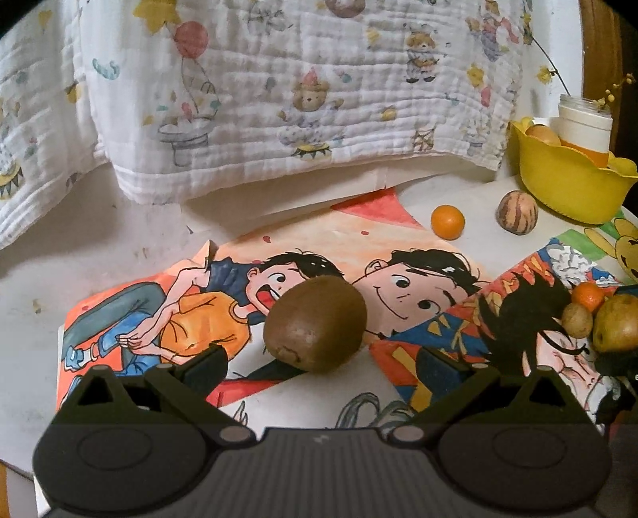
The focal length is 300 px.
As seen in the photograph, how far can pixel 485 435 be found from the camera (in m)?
0.05

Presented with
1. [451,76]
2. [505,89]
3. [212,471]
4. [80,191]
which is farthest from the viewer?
[505,89]

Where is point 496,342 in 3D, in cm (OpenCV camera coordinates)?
(12.1, 4.6, 17.6)

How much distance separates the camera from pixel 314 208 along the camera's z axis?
0.937 ft

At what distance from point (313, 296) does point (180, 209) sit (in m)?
0.15

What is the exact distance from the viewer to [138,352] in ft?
0.60

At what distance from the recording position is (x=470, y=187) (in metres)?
0.36

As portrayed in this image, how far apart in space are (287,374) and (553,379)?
144mm

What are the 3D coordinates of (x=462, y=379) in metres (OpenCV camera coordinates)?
(0.051, 0.037, 0.094)

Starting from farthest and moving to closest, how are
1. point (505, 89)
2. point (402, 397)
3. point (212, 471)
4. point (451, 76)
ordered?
1. point (505, 89)
2. point (451, 76)
3. point (402, 397)
4. point (212, 471)

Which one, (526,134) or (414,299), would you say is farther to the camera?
(526,134)

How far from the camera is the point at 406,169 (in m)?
0.29

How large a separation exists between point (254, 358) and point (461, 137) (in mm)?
300

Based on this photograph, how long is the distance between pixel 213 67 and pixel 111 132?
0.07 metres

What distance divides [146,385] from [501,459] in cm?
10.0

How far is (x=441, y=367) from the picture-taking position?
10.9 centimetres

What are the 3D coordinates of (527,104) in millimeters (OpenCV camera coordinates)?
(326, -272, 322)

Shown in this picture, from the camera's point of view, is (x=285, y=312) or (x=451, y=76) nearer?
(x=285, y=312)

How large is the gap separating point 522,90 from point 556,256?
272 millimetres

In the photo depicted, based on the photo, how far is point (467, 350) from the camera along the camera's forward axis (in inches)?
6.92

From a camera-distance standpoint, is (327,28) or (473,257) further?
(473,257)

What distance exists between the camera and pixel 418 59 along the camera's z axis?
8.25 inches

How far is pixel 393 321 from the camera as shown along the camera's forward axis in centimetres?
20.2
